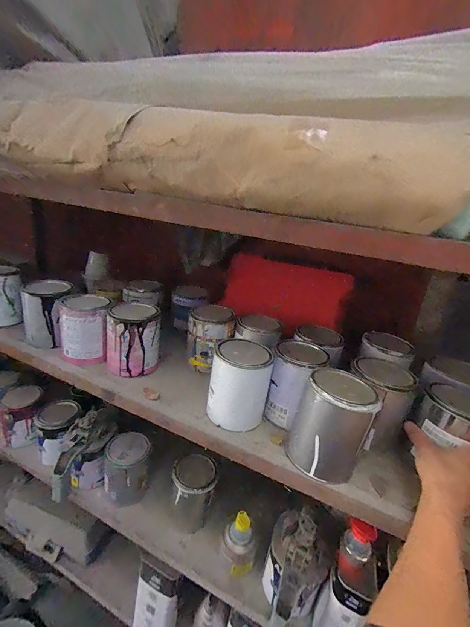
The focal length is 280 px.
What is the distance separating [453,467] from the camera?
373 millimetres

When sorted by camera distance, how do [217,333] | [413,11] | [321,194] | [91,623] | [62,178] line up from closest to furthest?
[321,194], [62,178], [217,333], [413,11], [91,623]

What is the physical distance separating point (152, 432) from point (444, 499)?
2.018 ft

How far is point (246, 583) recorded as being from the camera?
23.94 inches

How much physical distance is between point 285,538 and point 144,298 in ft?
2.049

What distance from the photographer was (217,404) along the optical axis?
52.1cm

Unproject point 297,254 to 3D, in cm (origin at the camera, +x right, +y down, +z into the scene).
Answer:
(18.0, -17.0, 81.0)

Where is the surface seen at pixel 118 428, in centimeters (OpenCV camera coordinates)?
(-29.5, 29.3, 71.7)

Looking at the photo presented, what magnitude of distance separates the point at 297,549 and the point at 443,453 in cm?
30.6

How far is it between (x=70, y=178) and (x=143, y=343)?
0.314m

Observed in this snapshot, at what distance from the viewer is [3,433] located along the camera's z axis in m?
0.792

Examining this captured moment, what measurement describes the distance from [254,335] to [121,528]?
0.571 meters

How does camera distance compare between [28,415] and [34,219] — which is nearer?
[34,219]

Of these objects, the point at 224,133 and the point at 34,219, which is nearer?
the point at 224,133

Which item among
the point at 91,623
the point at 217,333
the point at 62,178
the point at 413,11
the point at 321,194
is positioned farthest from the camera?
the point at 91,623

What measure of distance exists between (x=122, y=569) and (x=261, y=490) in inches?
21.91

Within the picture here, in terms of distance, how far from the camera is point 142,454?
72.0cm

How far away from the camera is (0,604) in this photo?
0.931 meters

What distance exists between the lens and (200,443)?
18.69 inches

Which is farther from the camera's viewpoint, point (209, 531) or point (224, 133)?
point (209, 531)

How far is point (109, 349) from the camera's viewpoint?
590 mm

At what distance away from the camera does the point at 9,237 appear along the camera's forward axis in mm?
750

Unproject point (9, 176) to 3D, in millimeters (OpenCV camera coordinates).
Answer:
(-348, -212, 436)
